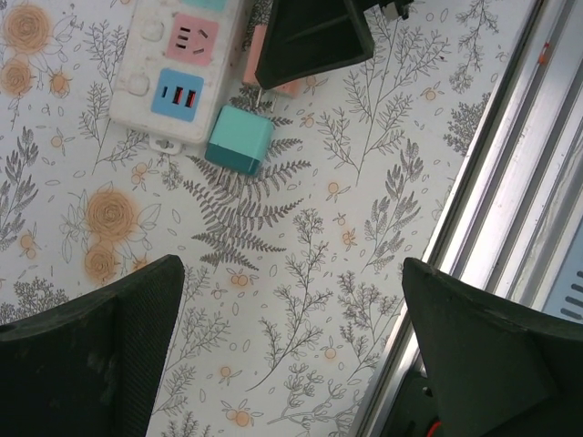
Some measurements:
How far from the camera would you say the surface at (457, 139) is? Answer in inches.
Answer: roughly 11.2in
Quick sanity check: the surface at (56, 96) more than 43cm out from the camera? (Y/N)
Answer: N
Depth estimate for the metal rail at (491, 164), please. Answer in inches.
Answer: roughly 11.2in
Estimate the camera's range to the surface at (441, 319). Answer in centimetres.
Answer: roughly 10.9cm
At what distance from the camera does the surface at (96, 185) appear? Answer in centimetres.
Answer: roughly 30.0cm
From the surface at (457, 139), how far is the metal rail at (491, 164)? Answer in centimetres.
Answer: roughly 3.3cm
